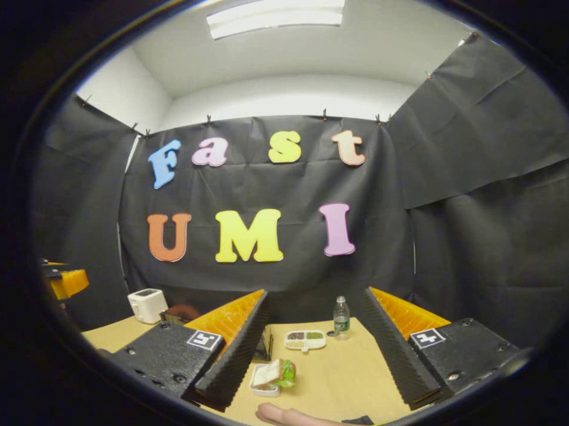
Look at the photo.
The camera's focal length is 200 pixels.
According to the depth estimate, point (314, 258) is 0.95m from the camera.
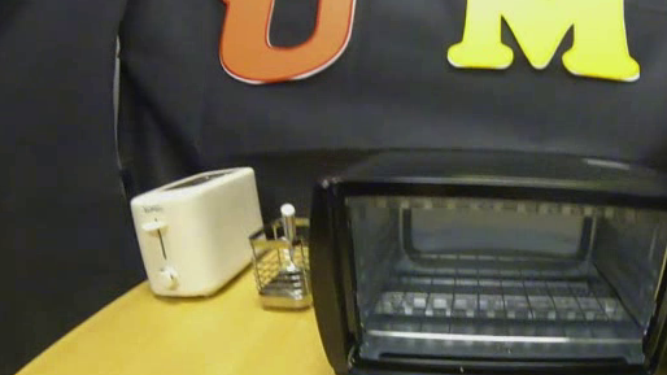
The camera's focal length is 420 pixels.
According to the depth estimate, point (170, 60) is 0.78m from the camera.
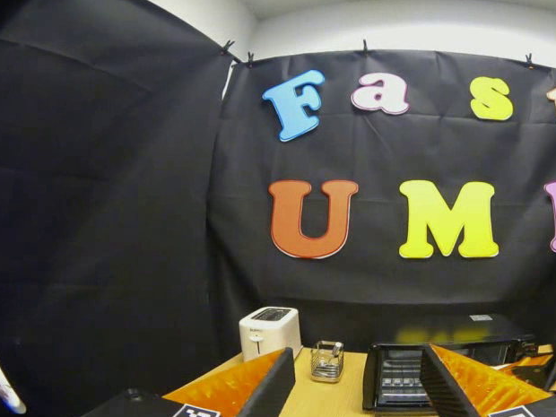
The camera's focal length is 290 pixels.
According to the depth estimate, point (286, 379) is 0.12m from the camera.
